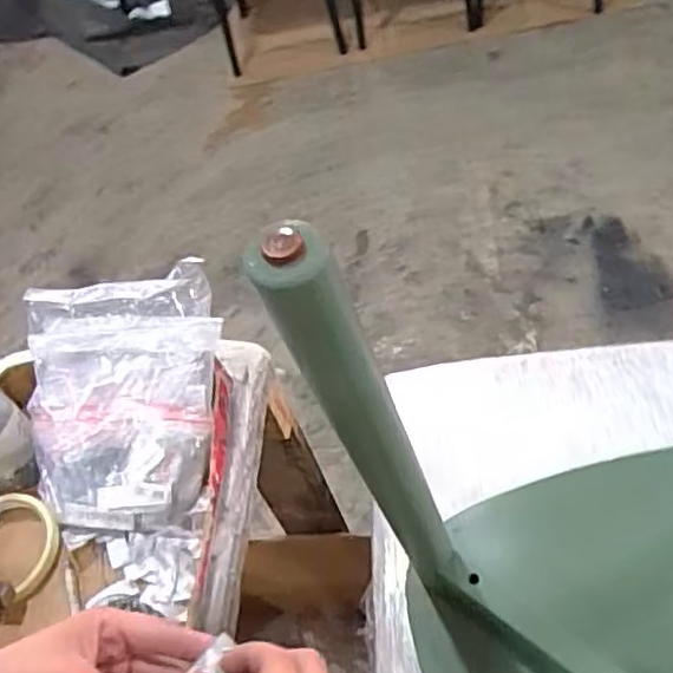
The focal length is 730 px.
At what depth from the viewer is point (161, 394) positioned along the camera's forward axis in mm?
624

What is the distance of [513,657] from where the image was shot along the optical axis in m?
0.604

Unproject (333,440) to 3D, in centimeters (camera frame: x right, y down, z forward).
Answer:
(-0.6, 22.2, 157.3)

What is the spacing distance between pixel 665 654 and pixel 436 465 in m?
0.260

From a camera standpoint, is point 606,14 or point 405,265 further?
point 606,14

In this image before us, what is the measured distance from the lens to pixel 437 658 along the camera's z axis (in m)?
0.639

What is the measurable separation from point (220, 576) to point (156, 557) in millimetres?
54

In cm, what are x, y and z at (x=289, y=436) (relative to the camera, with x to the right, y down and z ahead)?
(-5.1, 10.9, 80.6)

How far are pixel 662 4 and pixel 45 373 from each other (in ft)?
8.044

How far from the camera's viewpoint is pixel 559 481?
27.40 inches

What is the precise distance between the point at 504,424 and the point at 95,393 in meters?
0.429

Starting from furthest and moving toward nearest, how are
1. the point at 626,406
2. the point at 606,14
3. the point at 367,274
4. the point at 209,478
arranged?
the point at 606,14 → the point at 367,274 → the point at 626,406 → the point at 209,478

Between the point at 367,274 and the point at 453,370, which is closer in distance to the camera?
the point at 453,370

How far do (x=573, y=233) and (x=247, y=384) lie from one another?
1.339 metres

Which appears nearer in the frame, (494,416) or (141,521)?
(141,521)

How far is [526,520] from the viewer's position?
685 mm

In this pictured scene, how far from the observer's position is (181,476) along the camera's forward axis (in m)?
0.601

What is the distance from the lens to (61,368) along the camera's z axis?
65.0cm

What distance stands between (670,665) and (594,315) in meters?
1.126

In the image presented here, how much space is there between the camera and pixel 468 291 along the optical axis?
1.810 m

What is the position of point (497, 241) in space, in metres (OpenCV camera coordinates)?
(0.418, -0.247, 1.869)

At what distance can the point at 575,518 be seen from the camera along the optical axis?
26.63 inches

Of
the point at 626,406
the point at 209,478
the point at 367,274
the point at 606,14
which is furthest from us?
the point at 606,14
